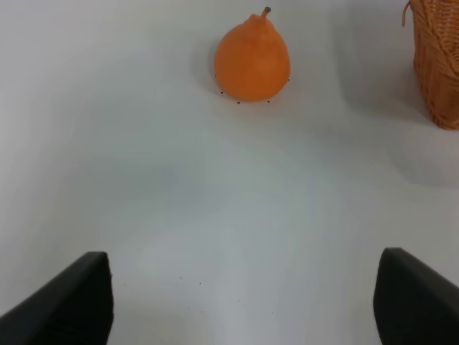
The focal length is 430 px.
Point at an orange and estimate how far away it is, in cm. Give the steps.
Pixel: (252, 58)
Edge pixels: (214, 76), (285, 46)
Size in the image = sqrt((285 - 214)^2 + (76 - 46)^2) = 77 px
Real size: about 8.3 cm
Depth = focal length * real size / size in the image = 430 * 8.3 / 77 = 46.4 cm
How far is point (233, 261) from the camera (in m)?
0.390
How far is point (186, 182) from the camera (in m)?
0.431
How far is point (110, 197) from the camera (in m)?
0.420
